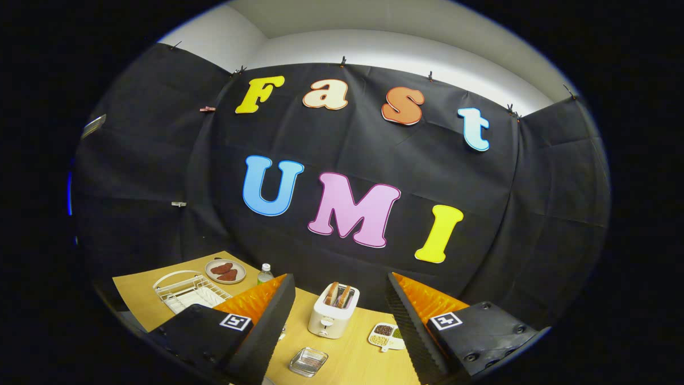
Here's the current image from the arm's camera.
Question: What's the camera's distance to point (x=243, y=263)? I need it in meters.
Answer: About 0.813 meters.

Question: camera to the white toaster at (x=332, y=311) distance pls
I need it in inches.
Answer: The white toaster at (x=332, y=311) sits about 17.4 inches away.

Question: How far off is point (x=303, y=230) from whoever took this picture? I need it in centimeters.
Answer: It's about 83.1 centimeters away.

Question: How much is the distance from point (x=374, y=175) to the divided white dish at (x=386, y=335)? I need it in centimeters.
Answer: roughly 75.3 centimeters

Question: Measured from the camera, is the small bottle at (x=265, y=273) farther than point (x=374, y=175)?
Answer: no

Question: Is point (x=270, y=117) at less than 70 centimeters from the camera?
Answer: no

